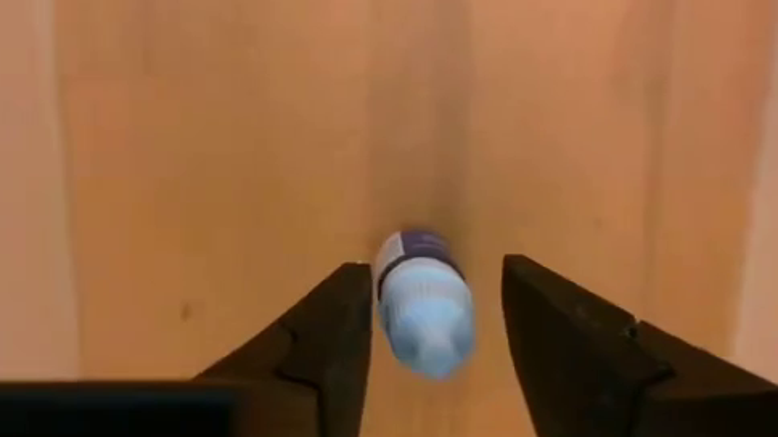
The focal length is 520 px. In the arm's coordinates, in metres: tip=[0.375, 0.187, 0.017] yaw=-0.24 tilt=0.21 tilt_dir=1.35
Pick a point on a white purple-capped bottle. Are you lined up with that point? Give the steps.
White purple-capped bottle: at (426, 312)
Where the gripper would land: (440, 274)
Gap right in the image ~ -0.004 m
Gap up in the image ~ -0.002 m
Image right, in the arm's axes = (cos(yaw), sin(yaw)) = (cos(-0.24), sin(-0.24)) = (0.971, -0.238)
Image up, in the arm's axes = (-sin(yaw), cos(yaw)) = (0.238, 0.971)
Move = gap right * image right + gap up * image up = -0.004 * (0.971, -0.238) + (-0.002) * (0.238, 0.971) = (-0.004, -0.001) m
Goal = tip + move = (0.375, 0.187) + (-0.004, -0.001) = (0.371, 0.186) m
Distance to move = sqrt((-0.004)**2 + (-0.001)**2) = 0.004 m
Lined up (within 0.02 m)? 0.004 < 0.02, so yes
